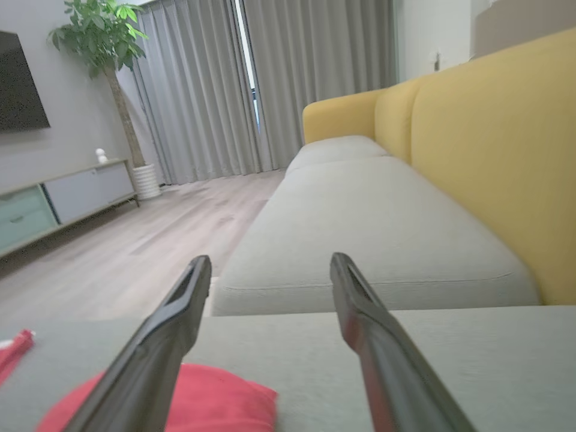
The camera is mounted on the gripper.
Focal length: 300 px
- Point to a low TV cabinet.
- 2,210
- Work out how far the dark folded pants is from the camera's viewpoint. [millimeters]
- not in frame
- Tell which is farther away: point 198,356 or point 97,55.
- point 97,55
